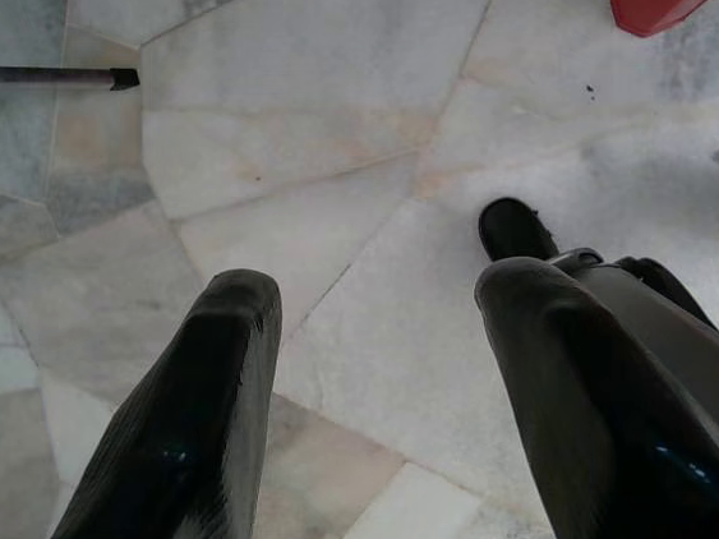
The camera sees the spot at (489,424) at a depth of six hundred sixty-six millimetres.
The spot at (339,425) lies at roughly seven hundred five millimetres from the camera.
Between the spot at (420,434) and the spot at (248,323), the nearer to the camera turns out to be the spot at (248,323).
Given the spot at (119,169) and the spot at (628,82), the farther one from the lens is the spot at (119,169).
